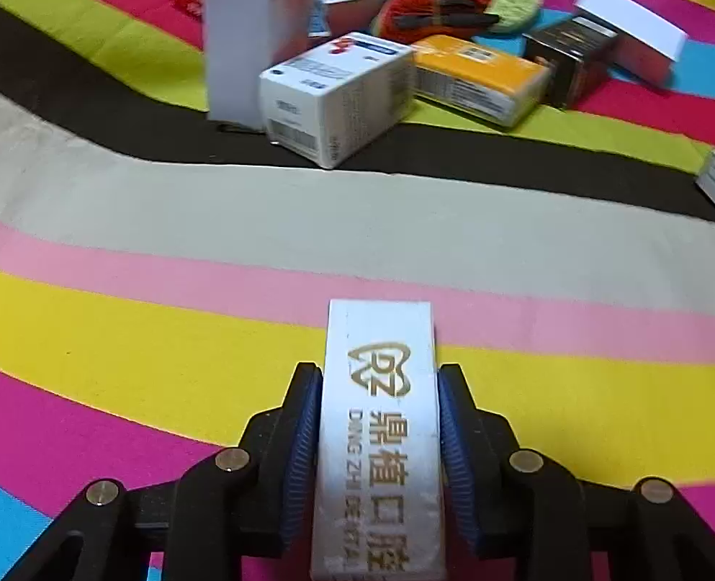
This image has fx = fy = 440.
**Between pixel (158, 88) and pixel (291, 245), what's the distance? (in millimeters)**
145

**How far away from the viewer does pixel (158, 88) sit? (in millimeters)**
220

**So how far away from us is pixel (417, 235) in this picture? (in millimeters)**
167

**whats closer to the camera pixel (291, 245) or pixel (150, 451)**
pixel (150, 451)

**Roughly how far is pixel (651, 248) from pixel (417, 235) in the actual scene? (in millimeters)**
102

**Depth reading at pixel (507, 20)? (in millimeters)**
270

